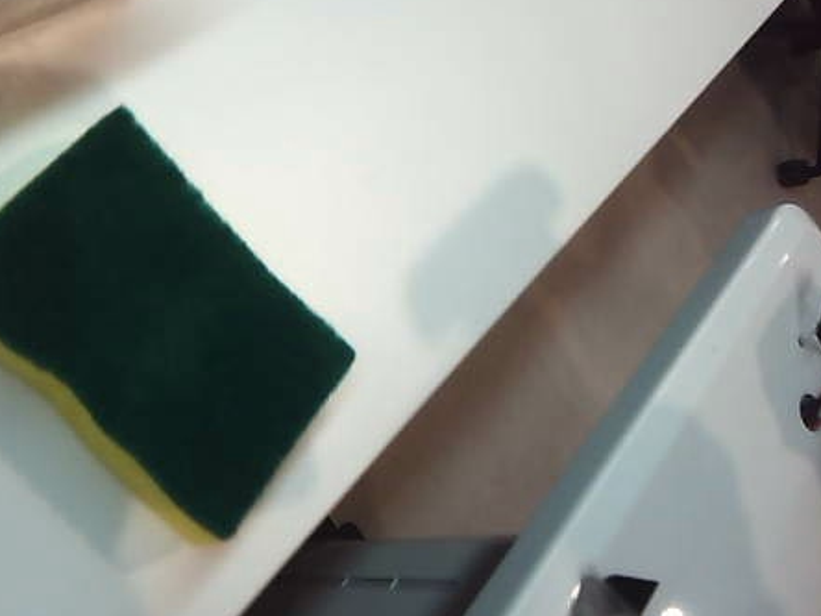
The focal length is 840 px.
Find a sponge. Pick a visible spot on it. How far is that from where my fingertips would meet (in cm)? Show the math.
Where the fingertips would meet: pixel (246, 607), depth: about 9.5 cm
Sponge: pixel (110, 287), depth: about 21.9 cm
Forward = object depth - fingertip depth = 21.9 - 9.5 = 12.4 cm
Right of the fingertips: about -4.8 cm
Down from the fingertips: about -3.3 cm
Distance = sqrt(forward^2 + right^2 + down^2) = sqrt(12.4^2 + (-4.8)^2 + (-3.3)^2) = 13.7 cm
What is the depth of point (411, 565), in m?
0.552
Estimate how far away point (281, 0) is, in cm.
30.4
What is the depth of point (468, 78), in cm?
35.0
